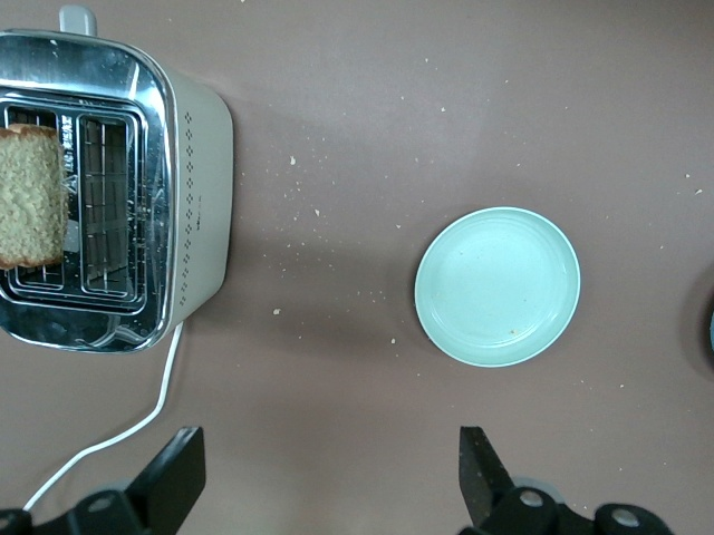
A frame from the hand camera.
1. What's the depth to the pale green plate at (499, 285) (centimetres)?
53.1 cm.
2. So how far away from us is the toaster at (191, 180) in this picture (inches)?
14.3 in.
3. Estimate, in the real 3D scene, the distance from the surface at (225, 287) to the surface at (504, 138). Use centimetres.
37.6 cm.
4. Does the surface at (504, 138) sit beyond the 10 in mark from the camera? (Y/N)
Y.
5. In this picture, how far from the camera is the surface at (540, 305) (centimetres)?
53.7 cm.
